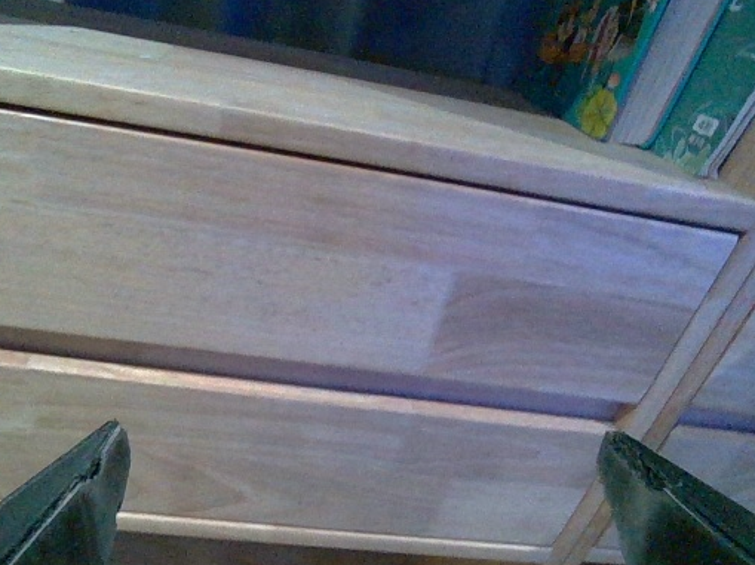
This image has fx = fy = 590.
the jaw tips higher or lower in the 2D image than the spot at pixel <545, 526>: Higher
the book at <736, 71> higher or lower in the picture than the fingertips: Higher
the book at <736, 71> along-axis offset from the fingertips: 309 millimeters
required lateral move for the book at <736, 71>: Right
